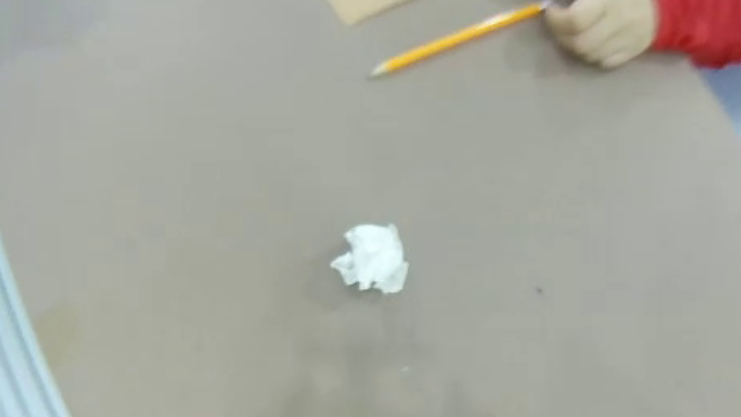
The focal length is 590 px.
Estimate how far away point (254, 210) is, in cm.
40.7
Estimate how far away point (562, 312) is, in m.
0.420
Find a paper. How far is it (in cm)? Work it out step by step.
Position in the image: (376, 262)
Opposite edges: (335, 259), (403, 259)
Size in the image = 403 - 335 = 68 px
True size ≈ 4.7 cm
Depth = focal length * true size / size in the image = 590 * 4.7 / 68 = 40.8 cm
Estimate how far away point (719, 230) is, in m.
0.451
